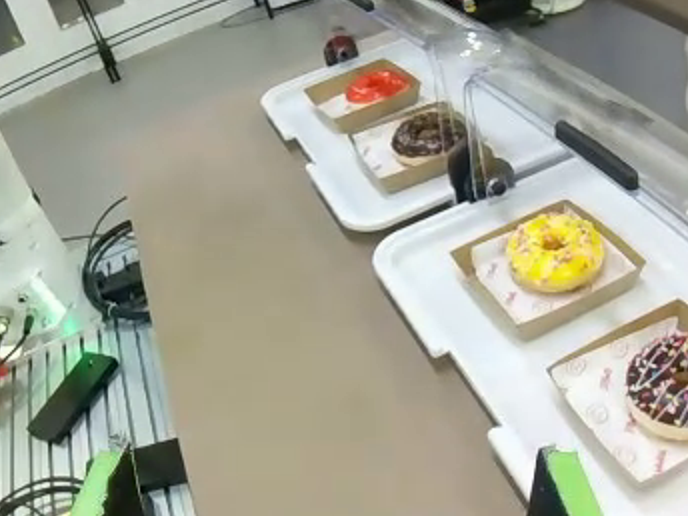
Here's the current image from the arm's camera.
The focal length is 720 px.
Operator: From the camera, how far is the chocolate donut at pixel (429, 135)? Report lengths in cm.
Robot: I'd say 90.0 cm.
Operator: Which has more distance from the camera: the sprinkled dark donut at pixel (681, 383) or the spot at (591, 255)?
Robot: I'd go with the spot at (591, 255).
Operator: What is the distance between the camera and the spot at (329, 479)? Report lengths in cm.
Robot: Somewhere near 57.7 cm.
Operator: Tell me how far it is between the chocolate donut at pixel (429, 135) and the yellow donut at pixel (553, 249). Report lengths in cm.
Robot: Best guess: 28.3 cm.
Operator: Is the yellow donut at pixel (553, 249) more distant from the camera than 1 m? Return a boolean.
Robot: False
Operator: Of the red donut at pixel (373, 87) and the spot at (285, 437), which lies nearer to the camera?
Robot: The spot at (285, 437) sits closer.
